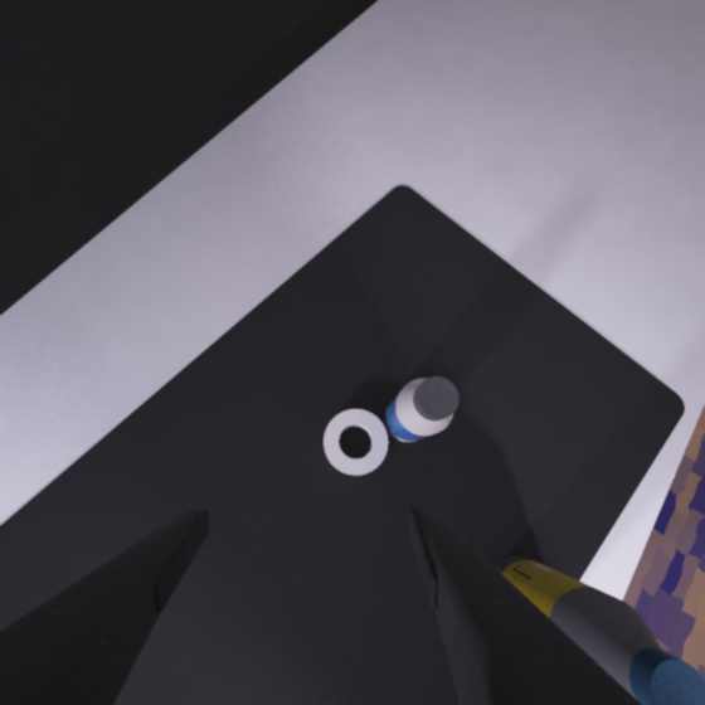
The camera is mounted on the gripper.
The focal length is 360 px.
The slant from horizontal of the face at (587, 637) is 62°.
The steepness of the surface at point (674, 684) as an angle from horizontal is 0°.
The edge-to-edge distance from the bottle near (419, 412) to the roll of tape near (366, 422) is 0.2 inches.
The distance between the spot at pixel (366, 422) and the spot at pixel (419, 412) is 3.6 inches.
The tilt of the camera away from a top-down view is 18°.
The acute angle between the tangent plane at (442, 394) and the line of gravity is 90°.
